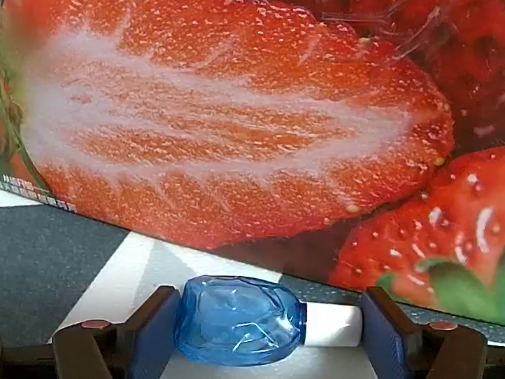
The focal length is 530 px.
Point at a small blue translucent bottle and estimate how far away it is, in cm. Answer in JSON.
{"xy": [242, 321], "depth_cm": 13.7}
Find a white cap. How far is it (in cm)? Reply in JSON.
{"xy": [331, 325], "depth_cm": 14.5}
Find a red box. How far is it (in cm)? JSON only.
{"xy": [417, 84], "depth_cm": 12.6}
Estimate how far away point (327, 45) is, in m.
0.13
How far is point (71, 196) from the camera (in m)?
0.20
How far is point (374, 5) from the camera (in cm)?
11.8
